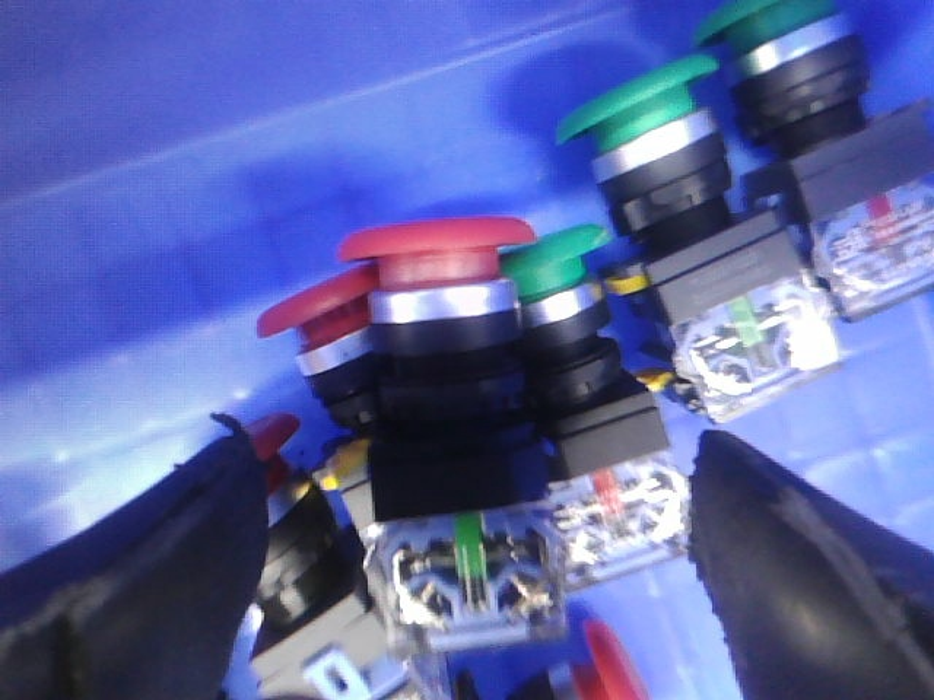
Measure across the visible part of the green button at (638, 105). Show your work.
Actual size ≈ 1.1 cm
Endpoints: (628, 82), (650, 129)
Apparent size = sqrt((650 - 628)^2 + (129 - 82)^2) = 52 px
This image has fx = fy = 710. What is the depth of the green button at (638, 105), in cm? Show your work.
Distance = focal length * actual size / apparent size = 710 * 1.1 / 52 = 15.0 cm
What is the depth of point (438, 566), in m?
0.13
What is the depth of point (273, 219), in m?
0.18
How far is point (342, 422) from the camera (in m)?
0.15
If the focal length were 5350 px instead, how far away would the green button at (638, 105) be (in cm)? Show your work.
Distance = focal length * actual size / apparent size = 5350 * 1.1 / 52 = 113.2 cm
